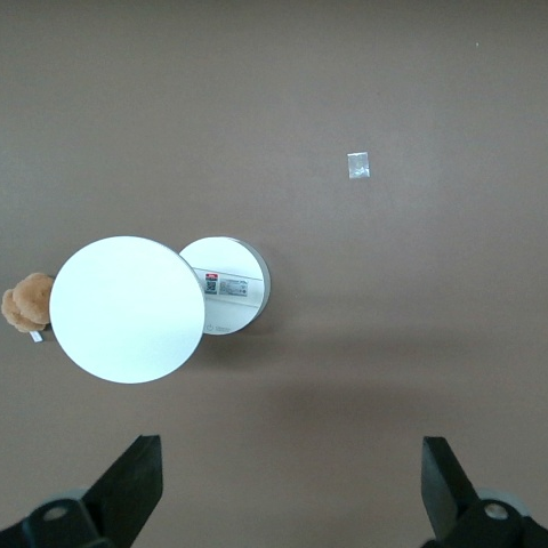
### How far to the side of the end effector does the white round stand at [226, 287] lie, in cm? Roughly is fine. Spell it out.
left by ten centimetres

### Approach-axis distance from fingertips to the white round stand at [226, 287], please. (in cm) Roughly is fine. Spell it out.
thirty-seven centimetres

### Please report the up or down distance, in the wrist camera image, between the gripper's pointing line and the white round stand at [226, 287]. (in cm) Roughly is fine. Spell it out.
up by two centimetres

